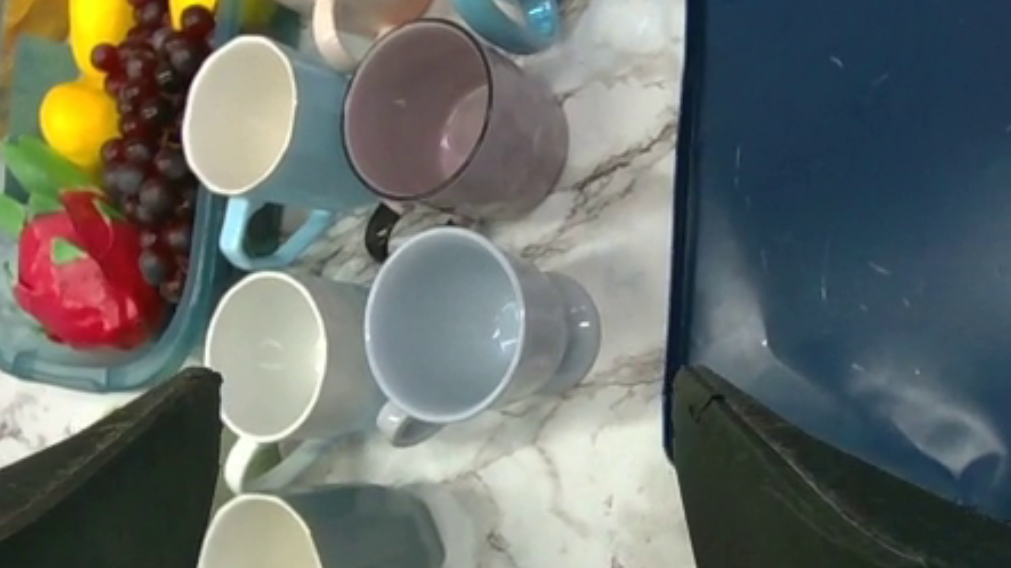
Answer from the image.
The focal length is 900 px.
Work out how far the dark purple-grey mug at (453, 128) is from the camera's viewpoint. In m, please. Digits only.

0.513

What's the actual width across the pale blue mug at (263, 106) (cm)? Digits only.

8.2

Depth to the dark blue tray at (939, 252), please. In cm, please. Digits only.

37.9

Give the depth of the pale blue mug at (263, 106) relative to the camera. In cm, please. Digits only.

48.1

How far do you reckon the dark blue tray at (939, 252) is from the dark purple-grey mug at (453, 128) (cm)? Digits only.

26.0

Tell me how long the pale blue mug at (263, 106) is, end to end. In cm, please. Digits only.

12.3

